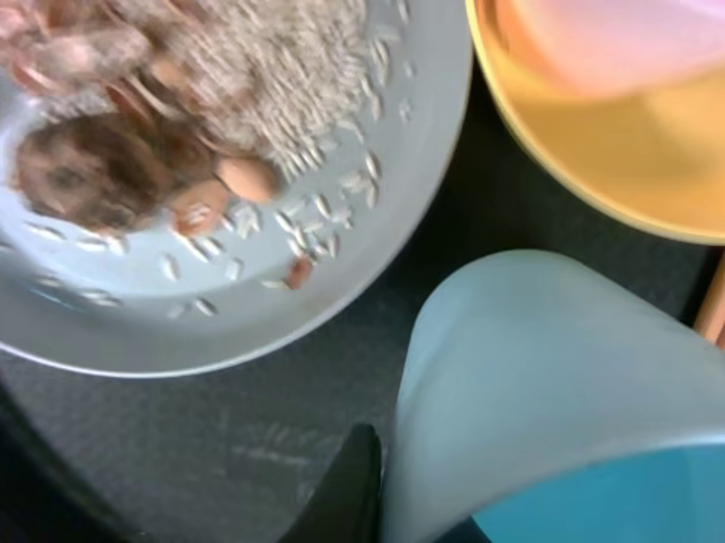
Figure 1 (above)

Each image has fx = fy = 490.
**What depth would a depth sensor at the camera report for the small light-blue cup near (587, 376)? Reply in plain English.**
The small light-blue cup near (587, 376) sits about 7.2 centimeters away.

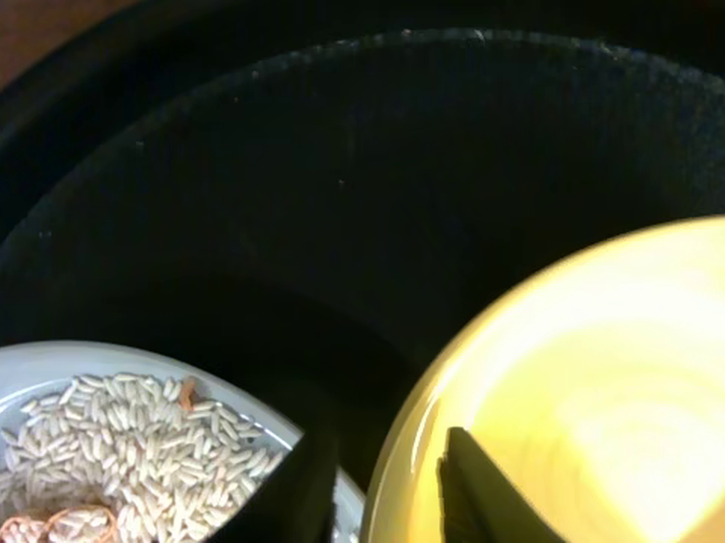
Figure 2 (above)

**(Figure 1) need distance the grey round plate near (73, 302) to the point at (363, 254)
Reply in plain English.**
My estimate is 9.4 centimeters.

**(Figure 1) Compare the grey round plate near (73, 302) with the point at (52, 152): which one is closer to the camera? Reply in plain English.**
The point at (52, 152), it seems.

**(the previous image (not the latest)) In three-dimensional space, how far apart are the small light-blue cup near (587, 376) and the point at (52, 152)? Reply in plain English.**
Somewhere around 13.5 centimeters.

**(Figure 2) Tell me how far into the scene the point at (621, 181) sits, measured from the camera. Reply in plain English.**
It's about 12.0 centimeters away.

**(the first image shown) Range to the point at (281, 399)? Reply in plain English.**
Depth: 16.4 centimeters.

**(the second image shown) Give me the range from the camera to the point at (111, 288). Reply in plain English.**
Somewhere near 14.7 centimeters.

